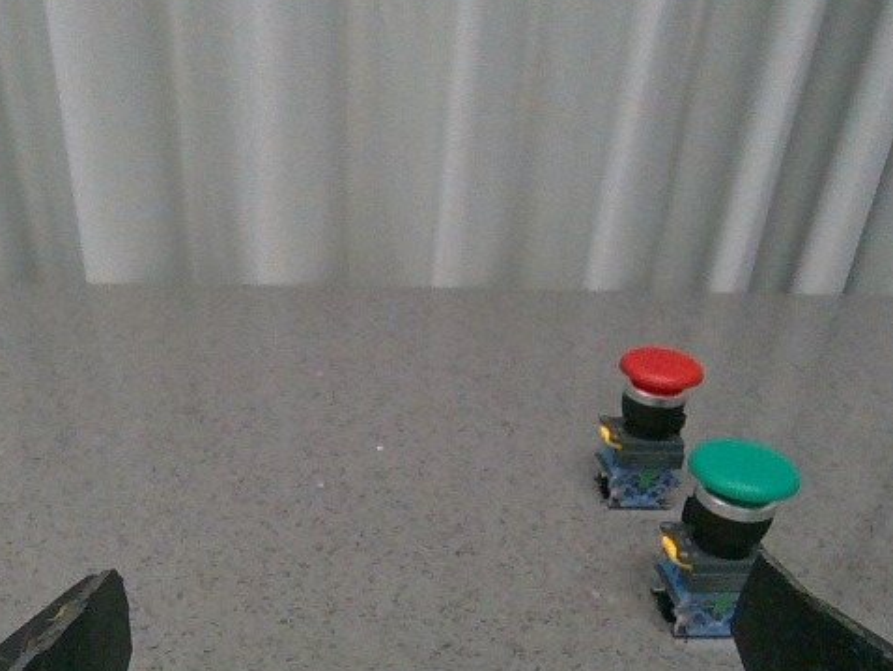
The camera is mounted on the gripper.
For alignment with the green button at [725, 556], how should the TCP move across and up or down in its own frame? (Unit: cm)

Go 13.5 cm right and 11.5 cm down.

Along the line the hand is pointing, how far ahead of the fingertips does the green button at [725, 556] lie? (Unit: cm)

About 14.6 cm along the axis.

